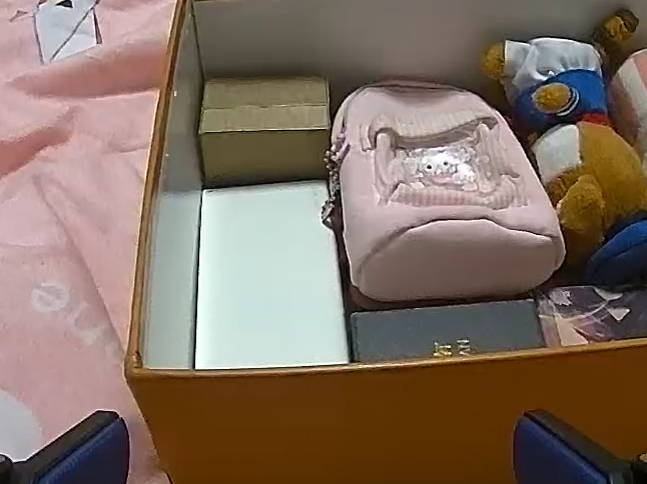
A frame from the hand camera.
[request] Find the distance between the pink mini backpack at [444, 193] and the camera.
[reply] 298 millimetres from the camera.
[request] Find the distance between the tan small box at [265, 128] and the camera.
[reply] 330 millimetres from the camera.
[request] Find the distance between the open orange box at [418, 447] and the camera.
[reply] 210 millimetres from the camera.
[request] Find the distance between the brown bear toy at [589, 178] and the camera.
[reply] 299 millimetres from the camera.
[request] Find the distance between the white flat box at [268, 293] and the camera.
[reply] 306 millimetres from the camera.
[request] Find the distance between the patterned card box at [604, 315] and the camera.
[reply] 299 millimetres from the camera.
